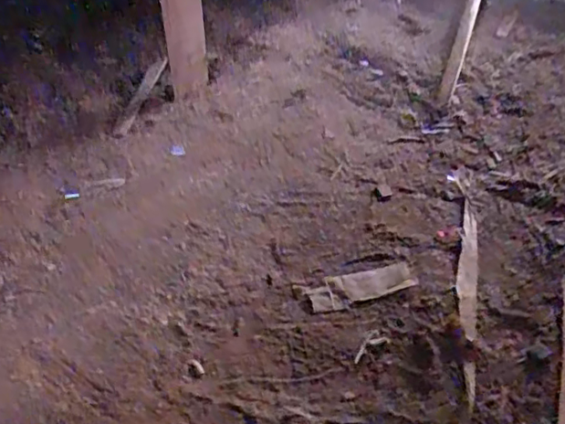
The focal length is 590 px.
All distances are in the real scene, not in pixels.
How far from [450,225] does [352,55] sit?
18.03 inches

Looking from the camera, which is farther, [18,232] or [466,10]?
[466,10]

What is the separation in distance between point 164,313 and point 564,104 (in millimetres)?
785

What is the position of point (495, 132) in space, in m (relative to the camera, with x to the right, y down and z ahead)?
(0.365, -0.136, 1.021)

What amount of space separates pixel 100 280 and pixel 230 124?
0.350 m

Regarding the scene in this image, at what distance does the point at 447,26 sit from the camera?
4.001ft

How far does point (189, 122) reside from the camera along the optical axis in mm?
1003

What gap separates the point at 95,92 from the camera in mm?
1068

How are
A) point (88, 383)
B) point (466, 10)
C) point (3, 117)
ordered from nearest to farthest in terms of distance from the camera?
point (88, 383) < point (3, 117) < point (466, 10)

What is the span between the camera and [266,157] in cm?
94.9

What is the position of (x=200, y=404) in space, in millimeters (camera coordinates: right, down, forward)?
(-92, 215, 662)

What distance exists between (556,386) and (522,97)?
0.593 meters

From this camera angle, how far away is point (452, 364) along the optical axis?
2.278ft

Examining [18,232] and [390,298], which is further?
[18,232]

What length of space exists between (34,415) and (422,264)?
1.666 feet

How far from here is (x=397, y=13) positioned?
1261 mm

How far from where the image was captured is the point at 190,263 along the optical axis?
803mm

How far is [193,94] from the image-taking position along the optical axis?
104.9cm

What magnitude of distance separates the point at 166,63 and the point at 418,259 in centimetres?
55.2

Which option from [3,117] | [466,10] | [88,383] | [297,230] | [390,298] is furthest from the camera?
[466,10]

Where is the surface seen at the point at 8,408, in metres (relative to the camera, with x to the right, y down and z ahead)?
(-0.304, 0.219, 0.656)

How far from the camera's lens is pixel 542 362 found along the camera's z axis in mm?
693

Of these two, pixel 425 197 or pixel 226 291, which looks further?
pixel 425 197
